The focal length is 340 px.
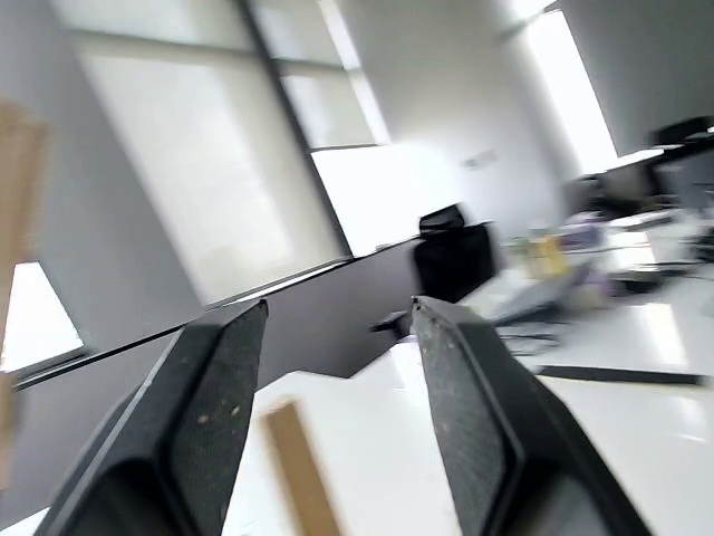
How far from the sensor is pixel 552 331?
2.376 ft

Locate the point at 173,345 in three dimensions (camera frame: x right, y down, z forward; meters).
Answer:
(-0.036, 0.012, 0.070)

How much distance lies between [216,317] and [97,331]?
1.48m

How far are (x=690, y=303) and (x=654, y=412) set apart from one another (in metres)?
0.38

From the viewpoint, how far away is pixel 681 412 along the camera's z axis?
15.83 inches

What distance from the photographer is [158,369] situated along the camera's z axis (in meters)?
0.07

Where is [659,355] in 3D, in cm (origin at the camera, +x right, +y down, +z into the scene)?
(48.3, 10.6, 52.1)

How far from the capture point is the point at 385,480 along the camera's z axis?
0.45m

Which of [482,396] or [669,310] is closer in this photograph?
[482,396]

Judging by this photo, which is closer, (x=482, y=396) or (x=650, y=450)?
(x=482, y=396)

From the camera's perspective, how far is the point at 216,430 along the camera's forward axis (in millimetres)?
67

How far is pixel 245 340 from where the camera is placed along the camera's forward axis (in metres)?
0.08

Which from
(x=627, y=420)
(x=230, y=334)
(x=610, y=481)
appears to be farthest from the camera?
(x=627, y=420)

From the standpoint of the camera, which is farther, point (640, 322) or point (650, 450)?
point (640, 322)

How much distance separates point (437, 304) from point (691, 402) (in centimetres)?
52.9

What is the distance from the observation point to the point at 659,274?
2.564 ft

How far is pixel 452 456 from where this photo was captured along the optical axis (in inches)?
2.89

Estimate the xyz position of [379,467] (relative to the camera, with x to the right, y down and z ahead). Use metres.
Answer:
(0.047, 0.258, 0.485)

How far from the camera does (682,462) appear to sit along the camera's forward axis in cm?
33.7

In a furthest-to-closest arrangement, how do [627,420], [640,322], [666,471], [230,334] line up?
[640,322] > [627,420] > [666,471] > [230,334]

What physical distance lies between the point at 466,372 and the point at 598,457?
22 mm

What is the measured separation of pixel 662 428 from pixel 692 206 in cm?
97.7

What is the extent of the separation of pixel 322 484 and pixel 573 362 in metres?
0.54
